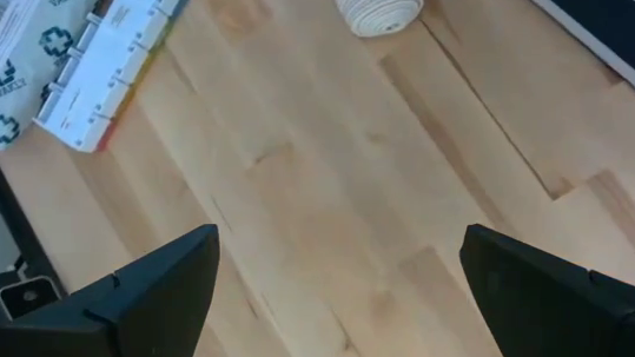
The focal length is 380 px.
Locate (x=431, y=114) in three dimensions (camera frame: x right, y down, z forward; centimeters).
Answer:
(8.5, -4.7, 28.6)

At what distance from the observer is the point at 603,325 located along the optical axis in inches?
2.45

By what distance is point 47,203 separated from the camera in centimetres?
33.1

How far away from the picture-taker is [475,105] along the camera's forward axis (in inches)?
11.09

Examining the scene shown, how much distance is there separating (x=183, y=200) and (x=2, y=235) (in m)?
0.177

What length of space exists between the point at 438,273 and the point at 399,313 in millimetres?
41

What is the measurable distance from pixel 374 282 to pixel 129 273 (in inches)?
9.22

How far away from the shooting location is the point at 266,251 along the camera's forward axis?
0.299m

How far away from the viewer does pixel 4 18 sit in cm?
29.3

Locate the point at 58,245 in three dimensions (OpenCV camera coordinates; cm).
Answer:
(-22.5, 5.8, 32.7)

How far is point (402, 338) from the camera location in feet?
0.917

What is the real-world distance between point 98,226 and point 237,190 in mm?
128

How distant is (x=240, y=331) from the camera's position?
29.8 cm

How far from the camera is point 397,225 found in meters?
0.285

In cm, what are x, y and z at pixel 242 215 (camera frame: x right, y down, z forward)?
(-6.0, 2.9, 30.3)

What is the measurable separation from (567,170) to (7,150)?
46.3 cm

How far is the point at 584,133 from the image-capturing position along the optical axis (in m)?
0.269

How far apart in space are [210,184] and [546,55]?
0.887 feet
